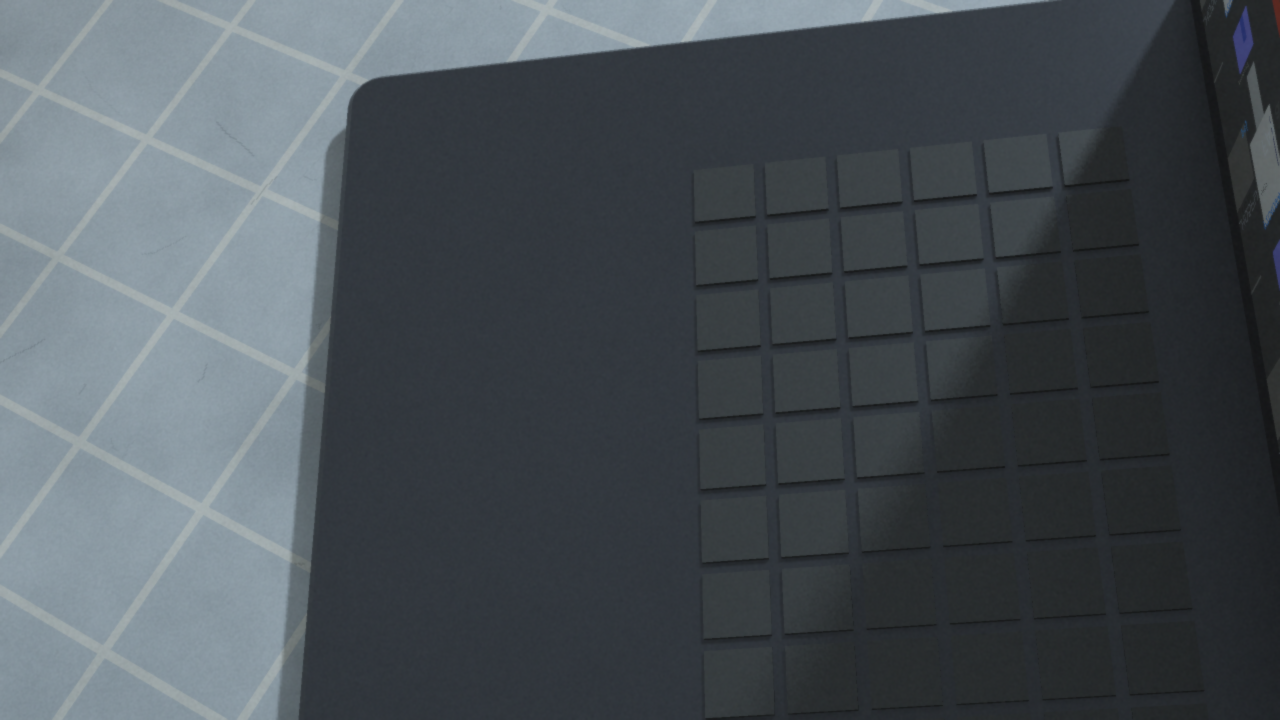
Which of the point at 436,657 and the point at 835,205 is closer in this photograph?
the point at 436,657

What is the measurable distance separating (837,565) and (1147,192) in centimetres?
12.5

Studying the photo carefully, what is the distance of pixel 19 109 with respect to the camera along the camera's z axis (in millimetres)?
567

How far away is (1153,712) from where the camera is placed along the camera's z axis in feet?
1.35

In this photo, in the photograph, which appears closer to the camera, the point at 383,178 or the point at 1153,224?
the point at 1153,224

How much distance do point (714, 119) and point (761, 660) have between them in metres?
0.15

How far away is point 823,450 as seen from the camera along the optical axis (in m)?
0.45

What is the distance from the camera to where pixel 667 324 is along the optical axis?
18.85 inches

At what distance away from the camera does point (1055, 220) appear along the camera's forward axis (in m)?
0.47

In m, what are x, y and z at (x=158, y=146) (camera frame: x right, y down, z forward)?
(-0.141, -0.063, 0.550)

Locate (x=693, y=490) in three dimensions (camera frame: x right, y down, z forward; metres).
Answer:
(0.013, 0.032, 0.457)

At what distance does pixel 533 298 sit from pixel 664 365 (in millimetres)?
41

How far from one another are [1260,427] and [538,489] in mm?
173

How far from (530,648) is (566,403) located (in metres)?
0.07

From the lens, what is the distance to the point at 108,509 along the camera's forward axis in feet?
1.63

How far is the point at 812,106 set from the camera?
501mm

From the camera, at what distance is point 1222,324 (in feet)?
1.48

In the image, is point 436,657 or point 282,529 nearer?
point 436,657

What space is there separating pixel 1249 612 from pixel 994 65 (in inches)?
6.34

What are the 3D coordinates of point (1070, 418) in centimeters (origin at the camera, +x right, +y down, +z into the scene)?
(10.3, 1.4, 44.6)

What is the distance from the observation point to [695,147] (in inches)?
19.75
